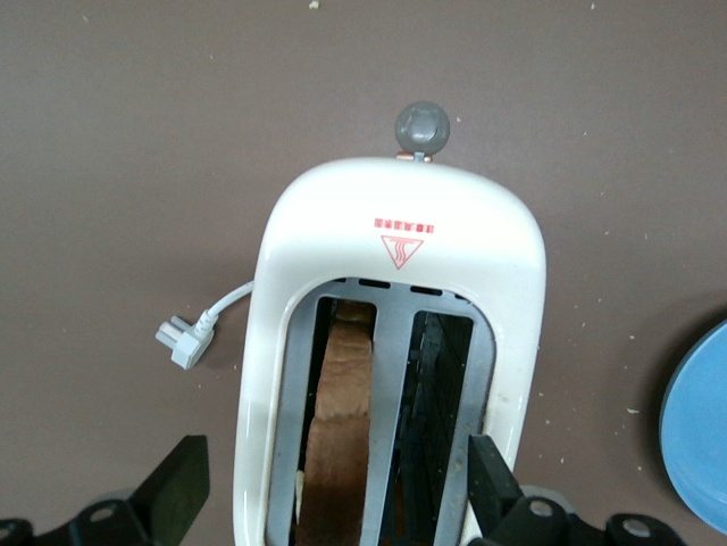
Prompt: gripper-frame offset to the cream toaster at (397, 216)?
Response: right by 0.022 meters, then up by 0.085 meters, then forward by 0.020 meters

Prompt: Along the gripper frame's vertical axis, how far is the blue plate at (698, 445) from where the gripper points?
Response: down by 0.085 meters

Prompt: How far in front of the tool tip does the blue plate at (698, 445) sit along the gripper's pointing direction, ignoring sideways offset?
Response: about 0.173 meters

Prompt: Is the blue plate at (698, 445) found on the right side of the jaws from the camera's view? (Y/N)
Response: Y

